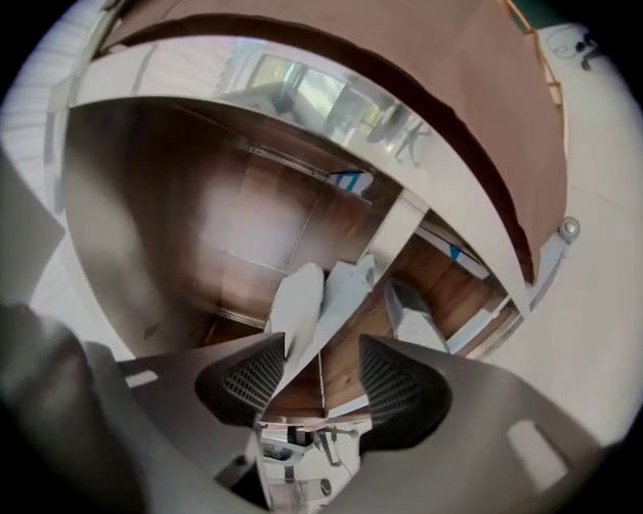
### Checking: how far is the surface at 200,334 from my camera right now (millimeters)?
416 millimeters

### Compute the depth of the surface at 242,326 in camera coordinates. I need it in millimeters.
671 millimeters

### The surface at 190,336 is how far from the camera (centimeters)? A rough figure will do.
34 centimeters

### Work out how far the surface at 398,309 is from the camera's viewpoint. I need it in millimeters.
337 millimeters

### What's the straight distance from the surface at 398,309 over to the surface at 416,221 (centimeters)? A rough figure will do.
32 centimeters

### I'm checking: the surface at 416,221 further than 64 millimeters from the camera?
Yes

